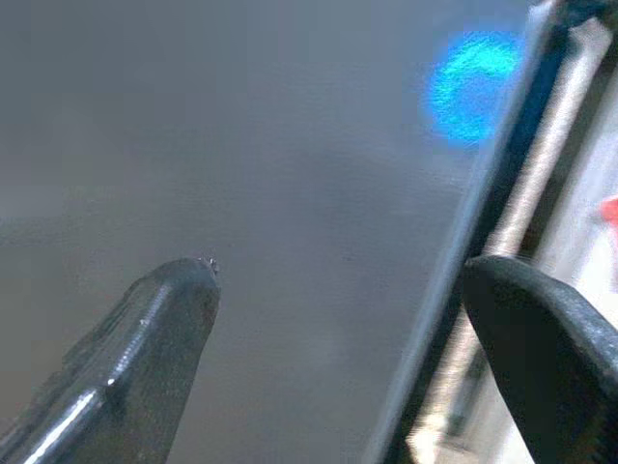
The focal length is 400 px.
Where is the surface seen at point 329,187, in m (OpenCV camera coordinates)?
(0.010, -0.027, 0.230)

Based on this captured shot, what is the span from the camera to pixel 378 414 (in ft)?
0.858

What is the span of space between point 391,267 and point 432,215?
0.040 meters

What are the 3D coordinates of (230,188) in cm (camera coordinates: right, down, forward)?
(-4.9, -2.6, 23.1)

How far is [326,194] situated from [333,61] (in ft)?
0.242

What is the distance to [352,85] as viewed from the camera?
217 millimetres

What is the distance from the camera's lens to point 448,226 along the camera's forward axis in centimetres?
23.4

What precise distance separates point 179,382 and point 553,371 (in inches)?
2.69

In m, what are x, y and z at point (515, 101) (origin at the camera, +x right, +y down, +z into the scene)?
(0.114, -0.074, 0.220)

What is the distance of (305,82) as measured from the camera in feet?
0.711

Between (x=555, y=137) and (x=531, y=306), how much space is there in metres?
0.195

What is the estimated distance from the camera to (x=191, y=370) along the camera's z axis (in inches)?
3.32

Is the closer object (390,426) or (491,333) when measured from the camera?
(491,333)

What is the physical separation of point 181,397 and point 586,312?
0.251 ft

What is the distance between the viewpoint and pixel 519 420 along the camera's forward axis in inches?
3.02

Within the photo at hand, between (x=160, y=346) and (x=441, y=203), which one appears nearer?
(x=160, y=346)

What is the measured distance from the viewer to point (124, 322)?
0.065 metres

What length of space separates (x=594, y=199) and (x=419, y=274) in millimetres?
112

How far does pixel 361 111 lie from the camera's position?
22.0cm

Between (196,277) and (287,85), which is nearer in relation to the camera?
(196,277)

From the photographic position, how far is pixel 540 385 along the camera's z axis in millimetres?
70
